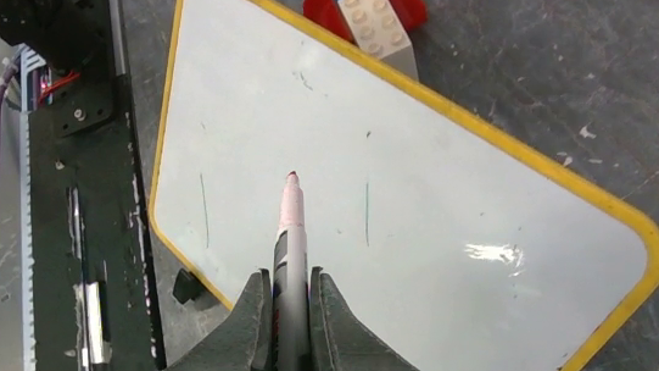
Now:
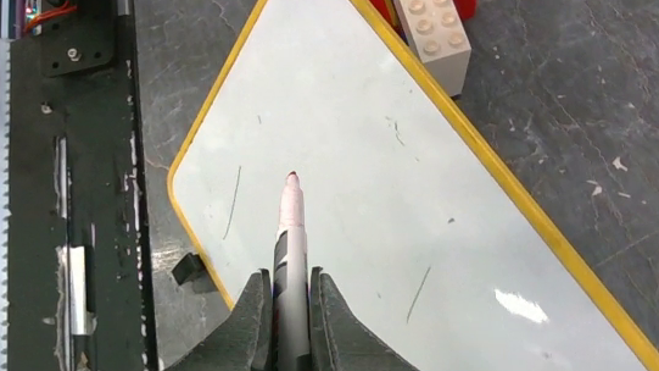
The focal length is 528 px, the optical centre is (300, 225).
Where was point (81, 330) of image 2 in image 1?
[99, 358]
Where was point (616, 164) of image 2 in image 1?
[584, 133]
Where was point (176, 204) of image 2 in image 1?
[170, 229]
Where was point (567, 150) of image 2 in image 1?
[532, 128]
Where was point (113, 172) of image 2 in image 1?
[120, 212]
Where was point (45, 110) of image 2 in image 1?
[59, 166]
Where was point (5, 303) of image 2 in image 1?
[33, 341]
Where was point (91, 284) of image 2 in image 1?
[106, 316]
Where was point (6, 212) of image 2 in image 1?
[31, 261]
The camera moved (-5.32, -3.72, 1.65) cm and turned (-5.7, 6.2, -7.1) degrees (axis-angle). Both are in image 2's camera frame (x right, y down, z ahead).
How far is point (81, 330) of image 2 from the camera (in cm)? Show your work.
Same point in image 1: (99, 358)
Lens distortion: small
Corrected for the turn = (99, 358) rotated by (5.7, -6.2, 7.1) degrees = (23, 279)
Parallax in x = 23 - 81 = -58 px
Pixels from centre = 23 - 300 = -277 px
Depth = (focal length × move right - pixels from centre × move ahead) / parallax = (528 × (-5.32) - (-277) × 1.65) / (-58) = (-2808.96 - (-457.05)) / (-58) = -2351.91 / (-58) = 40.6 cm
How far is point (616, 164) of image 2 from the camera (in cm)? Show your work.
Same point in image 1: (584, 133)
Lens distortion: small
Corrected for the turn = (584, 133) rotated by (5.7, -6.2, 7.1) degrees = (531, 116)
Parallax in x = 531 - 616 = -85 px
Pixels from centre = 531 - 300 = 231 px
Depth = (focal length × move right - pixels from centre × move ahead) / parallax = (528 × (-5.32) - 231 × 1.65) / (-85) = (-2808.96 - 381.15) / (-85) = -3190.11 / (-85) = 37.5 cm
